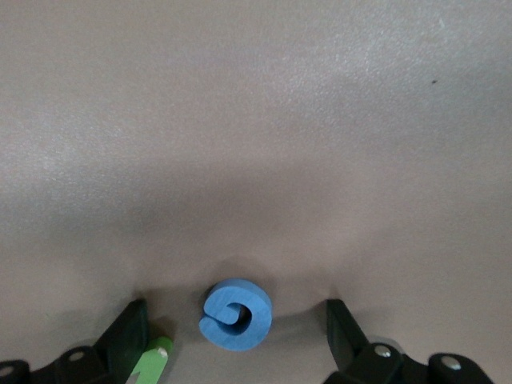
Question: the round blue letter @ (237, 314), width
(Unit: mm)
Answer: 31mm.

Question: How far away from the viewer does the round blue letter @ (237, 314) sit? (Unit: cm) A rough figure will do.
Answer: 14cm.

